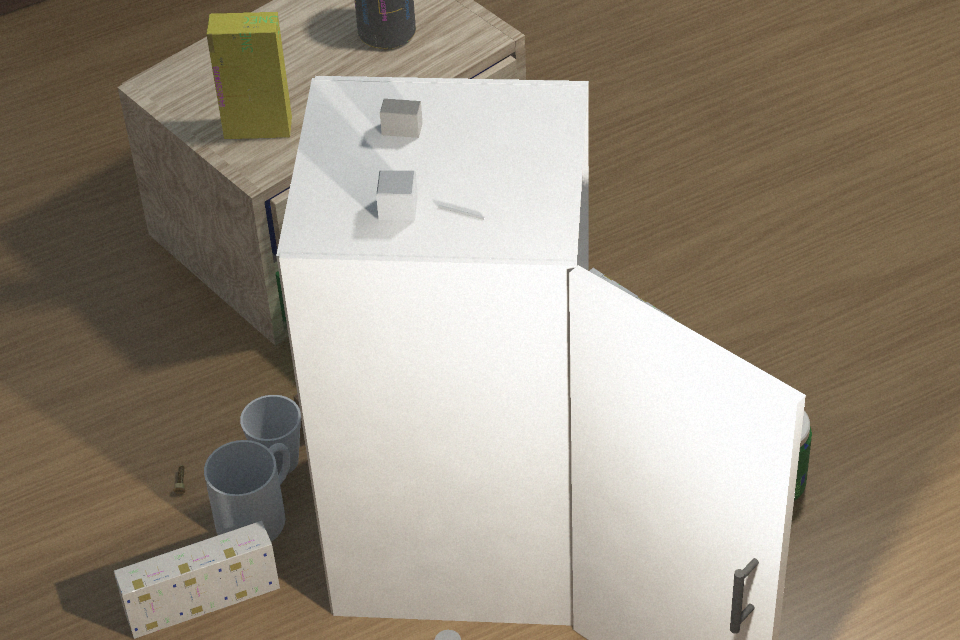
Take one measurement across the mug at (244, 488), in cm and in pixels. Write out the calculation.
Physical size ≈ 11.3 cm
Opposite edges: (241, 527), (249, 440)
Apparent size = √((249 - 241)² + (527 - 440)²) = 87 px
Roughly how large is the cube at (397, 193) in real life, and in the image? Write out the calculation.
Physical size ≈ 5.1 cm
Opposite edges: (397, 170), (397, 219)
Apparent size = 219 - 170 = 49 px
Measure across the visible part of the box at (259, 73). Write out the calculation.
Physical size ≈ 9.3 cm
Opposite edges: (214, 80), (285, 70)
Apparent size = √((285 - 214)² + (80 - 70)²) = 72 px
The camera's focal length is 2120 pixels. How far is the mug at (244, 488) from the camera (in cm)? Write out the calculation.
Depth = focal length · physical size / apparent size = 2120 · 11.3 / 87 = 275.4 cm
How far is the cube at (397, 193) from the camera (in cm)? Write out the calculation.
Depth = focal length · physical size / apparent size = 2120 · 5.1 / 49 = 220.7 cm
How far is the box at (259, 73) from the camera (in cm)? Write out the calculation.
Depth = focal length · physical size / apparent size = 2120 · 9.3 / 72 = 273.8 cm
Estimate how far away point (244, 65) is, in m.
2.729
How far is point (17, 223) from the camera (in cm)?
313.6
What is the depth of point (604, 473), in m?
2.328
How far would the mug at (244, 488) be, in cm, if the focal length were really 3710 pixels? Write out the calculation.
Depth = focal length · physical size / apparent size = 3710 · 11.3 / 87 = 481.9 cm
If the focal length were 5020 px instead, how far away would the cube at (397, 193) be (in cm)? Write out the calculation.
Depth = focal length · physical size / apparent size = 5020 · 5.1 / 49 = 522.5 cm
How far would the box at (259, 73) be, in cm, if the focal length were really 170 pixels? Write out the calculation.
Depth = focal length · physical size / apparent size = 170 · 9.3 / 72 = 22.0 cm
